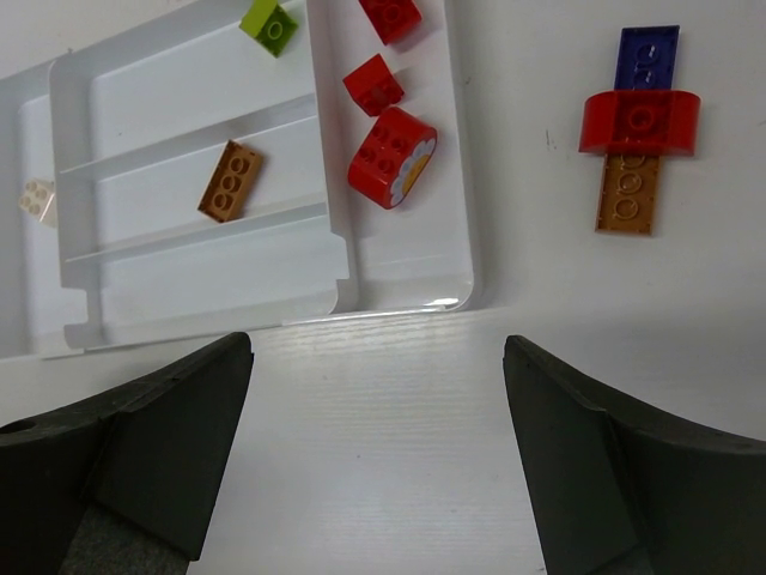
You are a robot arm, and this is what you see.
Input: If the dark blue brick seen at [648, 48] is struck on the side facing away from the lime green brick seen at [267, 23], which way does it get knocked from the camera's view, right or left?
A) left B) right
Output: A
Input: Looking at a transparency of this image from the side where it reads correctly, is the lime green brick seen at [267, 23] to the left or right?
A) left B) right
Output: A
